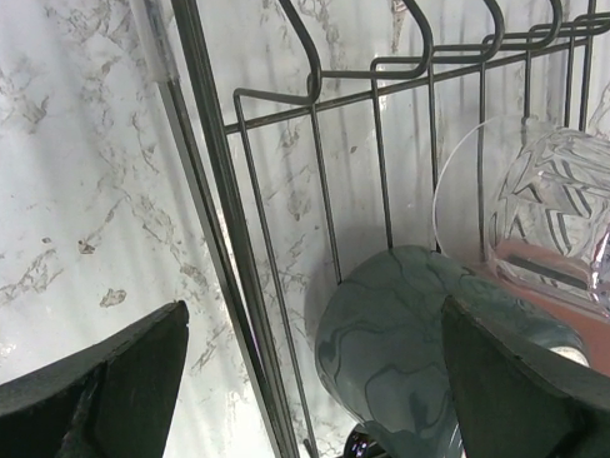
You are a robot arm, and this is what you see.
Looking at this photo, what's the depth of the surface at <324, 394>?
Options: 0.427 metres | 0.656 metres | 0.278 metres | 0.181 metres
0.278 metres
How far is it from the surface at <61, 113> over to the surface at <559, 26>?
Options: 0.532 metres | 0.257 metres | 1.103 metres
0.257 metres
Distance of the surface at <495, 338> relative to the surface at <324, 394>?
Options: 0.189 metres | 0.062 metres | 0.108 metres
0.189 metres
